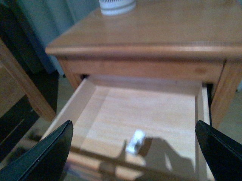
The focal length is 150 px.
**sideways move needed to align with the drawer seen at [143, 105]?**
54 mm right

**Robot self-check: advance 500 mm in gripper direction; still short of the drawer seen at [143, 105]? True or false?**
false

